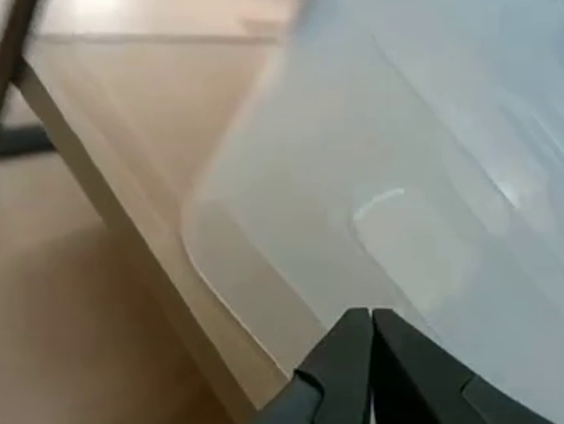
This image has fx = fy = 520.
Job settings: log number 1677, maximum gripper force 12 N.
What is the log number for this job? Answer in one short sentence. The log number for this job is 1677.
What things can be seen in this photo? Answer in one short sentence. A translucent plastic item on a wooden table, dark gripper fingers, and a dark bar at the left edge are in view.
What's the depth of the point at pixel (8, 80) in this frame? 6.3 in
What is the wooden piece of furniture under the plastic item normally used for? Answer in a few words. Holding things on top
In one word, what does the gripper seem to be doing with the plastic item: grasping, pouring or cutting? Grasping
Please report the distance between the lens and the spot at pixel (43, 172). 7.5 in
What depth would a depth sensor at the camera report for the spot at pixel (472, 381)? 2.7 in
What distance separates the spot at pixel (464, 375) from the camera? 2.8 in
